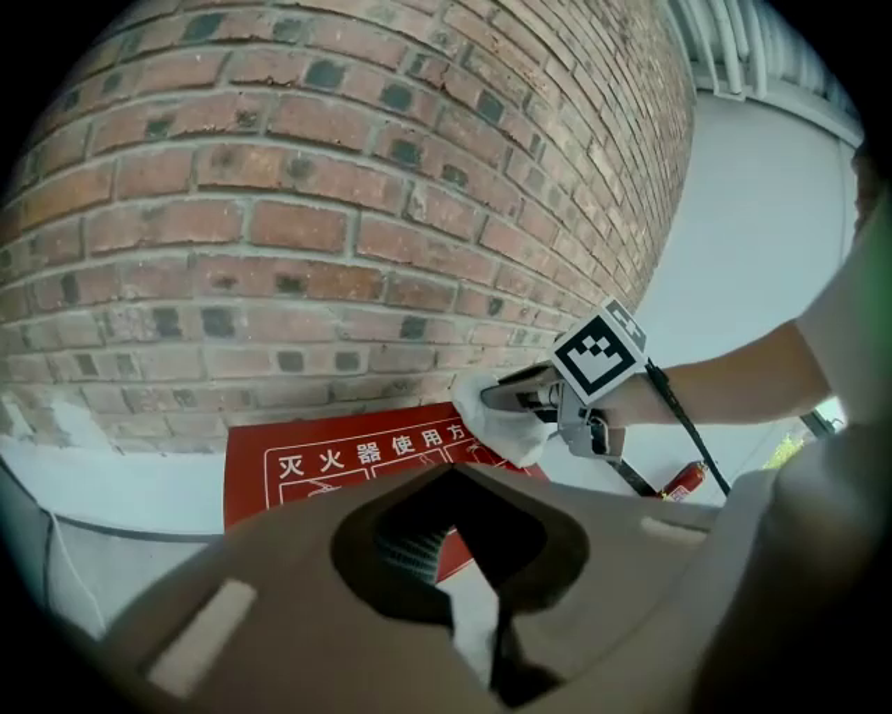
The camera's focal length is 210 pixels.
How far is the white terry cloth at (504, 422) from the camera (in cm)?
28.5
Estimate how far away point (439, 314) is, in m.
0.35
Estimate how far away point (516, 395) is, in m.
0.23
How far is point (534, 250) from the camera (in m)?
0.37
